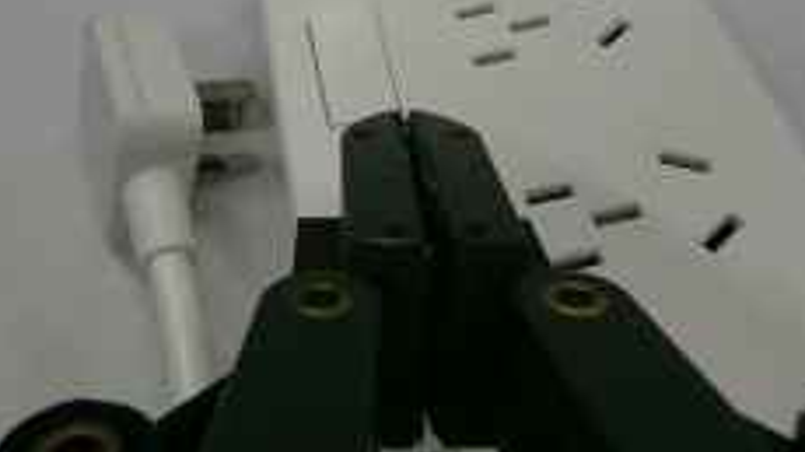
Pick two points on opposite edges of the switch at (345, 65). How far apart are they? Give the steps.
True size ≈ 1.3 cm
Opposite edges: (318, 72), (386, 55)
Size in the image = √((386 − 318)² + (72 − 55)²) = 70 px
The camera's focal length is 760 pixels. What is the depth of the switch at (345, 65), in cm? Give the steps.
Depth = focal length × true size ÷ size in the image = 760 × 1.3 ÷ 70 = 14.1 cm
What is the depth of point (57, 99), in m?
0.185
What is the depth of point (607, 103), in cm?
13.4
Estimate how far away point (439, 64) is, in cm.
14.4
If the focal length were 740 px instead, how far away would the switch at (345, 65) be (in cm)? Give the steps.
Depth = focal length × true size ÷ size in the image = 740 × 1.3 ÷ 70 = 13.7 cm
